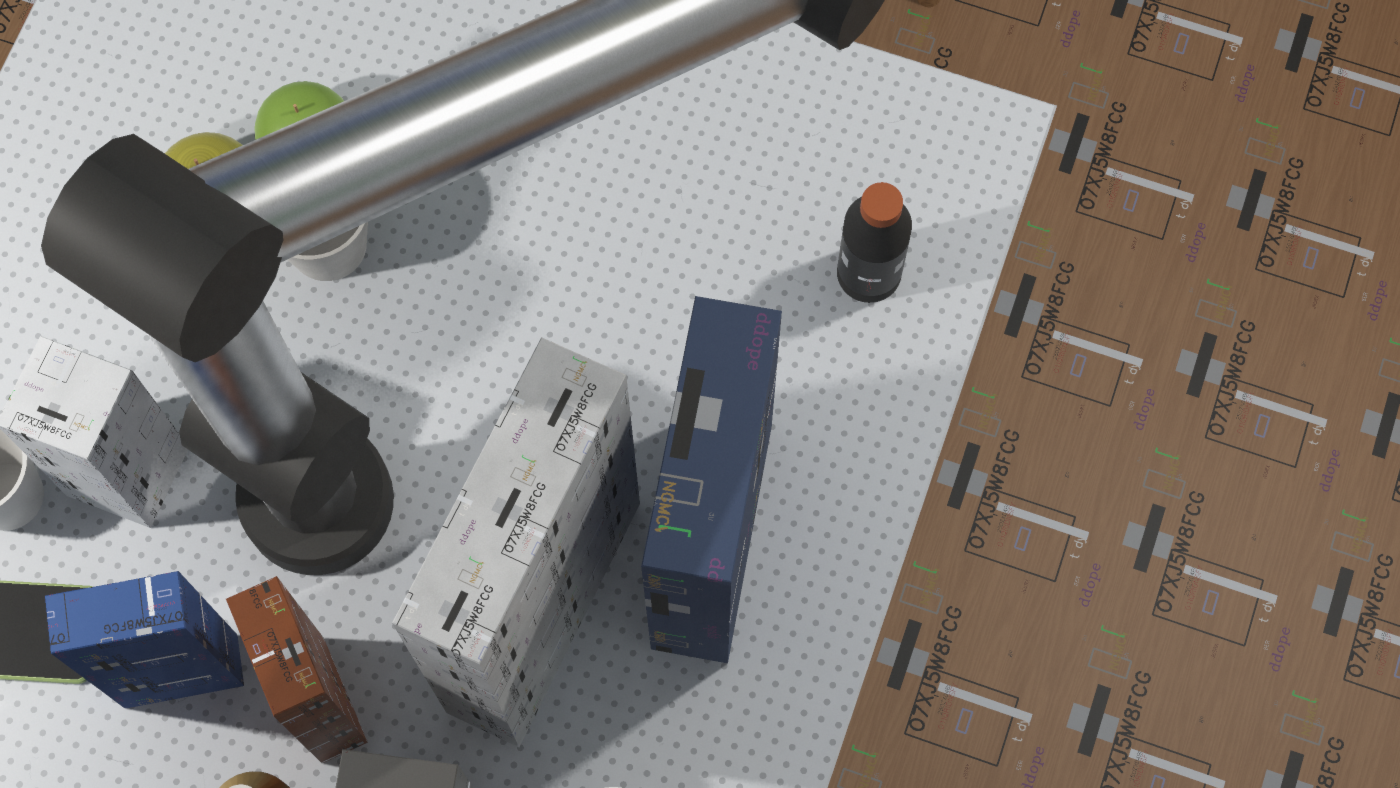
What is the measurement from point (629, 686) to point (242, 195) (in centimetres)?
58.1

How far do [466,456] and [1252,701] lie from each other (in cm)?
106.8

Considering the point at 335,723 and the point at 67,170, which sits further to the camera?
the point at 67,170

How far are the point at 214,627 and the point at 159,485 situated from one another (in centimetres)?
15.2

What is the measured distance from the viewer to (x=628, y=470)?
1.575 metres

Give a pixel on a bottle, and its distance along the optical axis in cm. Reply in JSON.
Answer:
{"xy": [874, 244], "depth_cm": 164.3}

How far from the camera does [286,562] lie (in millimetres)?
1648

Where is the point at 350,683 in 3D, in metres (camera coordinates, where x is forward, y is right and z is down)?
(1.651, -0.255, 0.211)

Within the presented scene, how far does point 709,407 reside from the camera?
1451mm

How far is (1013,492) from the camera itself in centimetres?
247.3

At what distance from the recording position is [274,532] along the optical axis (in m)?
1.651

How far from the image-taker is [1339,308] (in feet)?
8.330

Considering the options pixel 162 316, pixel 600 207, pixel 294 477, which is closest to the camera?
pixel 162 316

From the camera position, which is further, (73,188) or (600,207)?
(600,207)

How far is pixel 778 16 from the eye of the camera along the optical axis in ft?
4.622

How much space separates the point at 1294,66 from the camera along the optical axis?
2.634 meters

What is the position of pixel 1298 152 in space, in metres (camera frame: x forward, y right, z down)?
(2.599, 0.688, -0.278)

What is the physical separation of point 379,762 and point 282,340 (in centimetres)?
28.2
